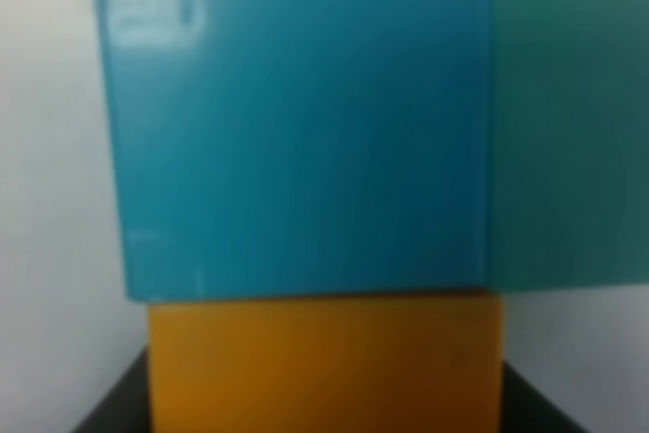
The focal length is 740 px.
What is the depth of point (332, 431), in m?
0.092
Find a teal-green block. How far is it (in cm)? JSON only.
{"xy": [578, 104], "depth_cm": 8.7}
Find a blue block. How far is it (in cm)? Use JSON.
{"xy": [297, 117], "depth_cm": 8.2}
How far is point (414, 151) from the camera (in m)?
0.084
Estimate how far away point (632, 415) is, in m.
0.090
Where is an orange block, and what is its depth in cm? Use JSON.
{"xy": [325, 386], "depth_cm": 9.0}
